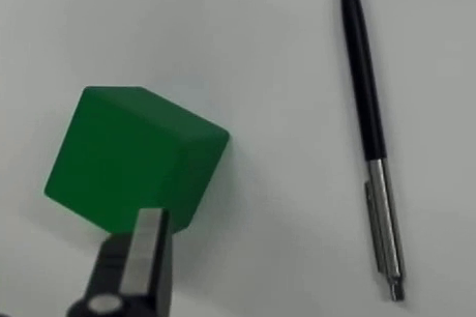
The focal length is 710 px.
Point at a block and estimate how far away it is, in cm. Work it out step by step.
Location: (123, 155)
Opposite edges: (67, 131), (203, 197)
Apparent size = √((203 − 67)² + (197 − 131)²) = 151 px
True size ≈ 6.4 cm
Distance from the camera = focal length × true size / apparent size = 710 × 6.4 / 151 = 30.1 cm
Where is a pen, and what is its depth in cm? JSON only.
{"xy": [363, 74], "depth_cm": 28.5}
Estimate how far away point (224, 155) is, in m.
0.315
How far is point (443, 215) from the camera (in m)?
0.286
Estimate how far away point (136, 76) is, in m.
0.326
